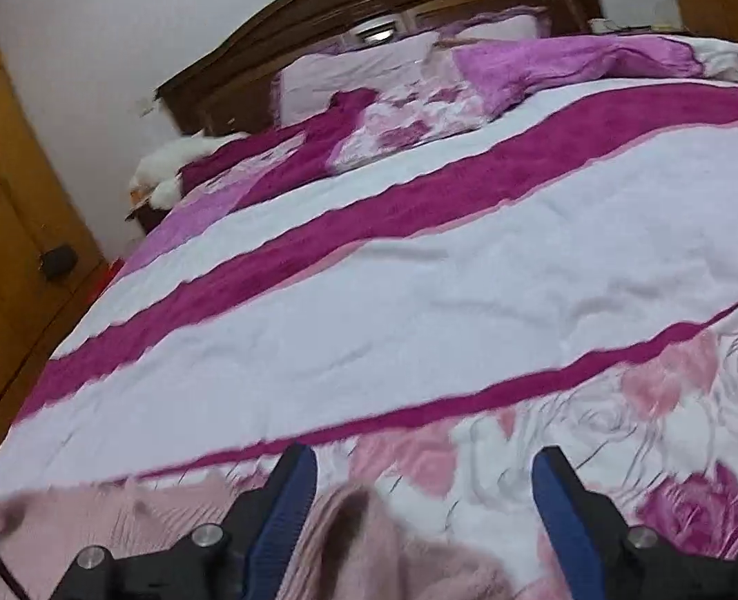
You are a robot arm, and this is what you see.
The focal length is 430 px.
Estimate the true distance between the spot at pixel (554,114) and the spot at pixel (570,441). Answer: 434 mm
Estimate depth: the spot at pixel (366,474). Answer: 205 mm
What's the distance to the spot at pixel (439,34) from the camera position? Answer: 1378 mm
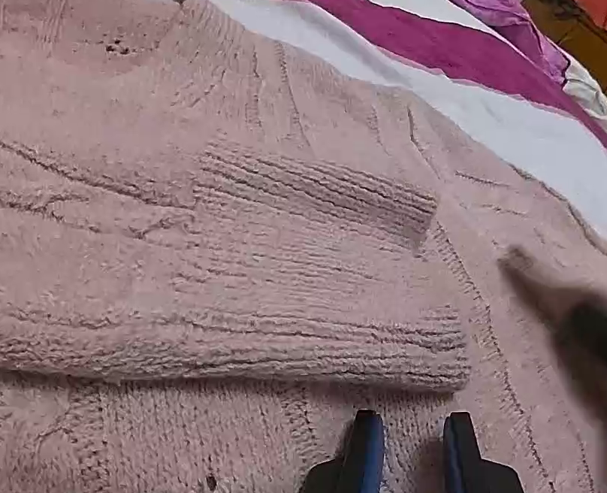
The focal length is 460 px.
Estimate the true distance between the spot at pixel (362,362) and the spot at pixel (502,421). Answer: 53 mm
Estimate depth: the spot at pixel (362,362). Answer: 112 mm
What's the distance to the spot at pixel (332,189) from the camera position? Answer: 145 mm
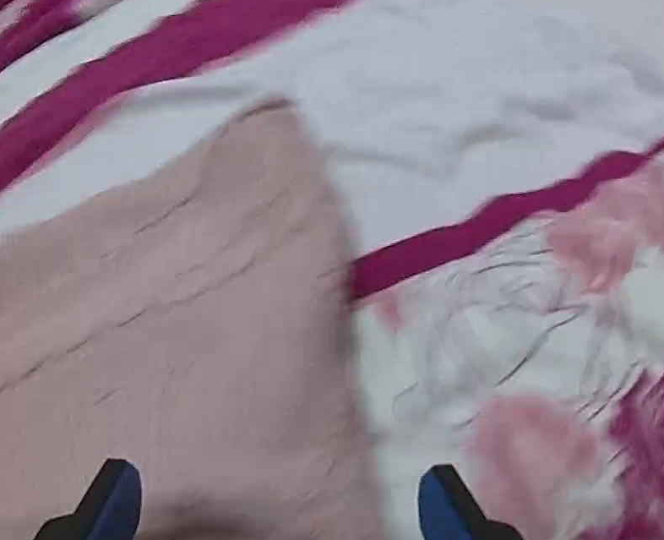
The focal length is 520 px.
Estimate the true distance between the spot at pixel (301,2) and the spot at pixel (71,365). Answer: 283 mm
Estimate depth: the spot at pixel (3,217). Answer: 292 mm
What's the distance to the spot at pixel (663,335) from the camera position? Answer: 134 mm
